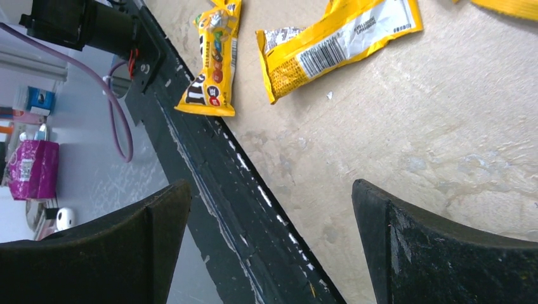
How far across, left or right, is the yellow packet seen at (206, 97) from the jaws in m? Round it.
left 0.06 m
